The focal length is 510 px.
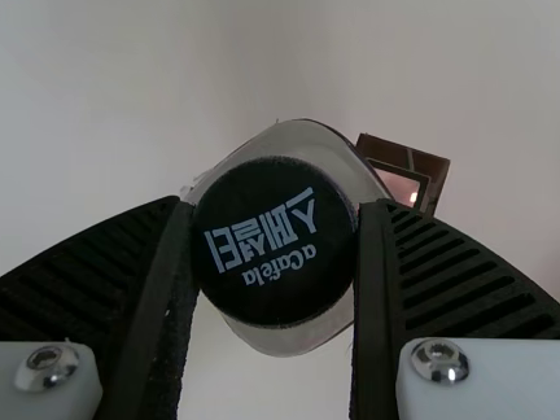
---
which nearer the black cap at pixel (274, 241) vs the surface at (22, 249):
The black cap at pixel (274, 241)
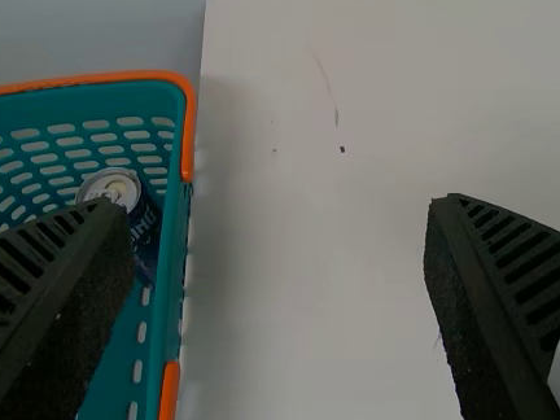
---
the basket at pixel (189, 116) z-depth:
384 mm
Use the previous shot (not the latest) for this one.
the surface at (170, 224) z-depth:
115 mm
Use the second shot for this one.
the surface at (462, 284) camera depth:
91 mm
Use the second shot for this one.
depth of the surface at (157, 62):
625 mm
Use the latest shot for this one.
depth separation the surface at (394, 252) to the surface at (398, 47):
94 mm
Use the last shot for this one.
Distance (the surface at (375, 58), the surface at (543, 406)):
438 mm
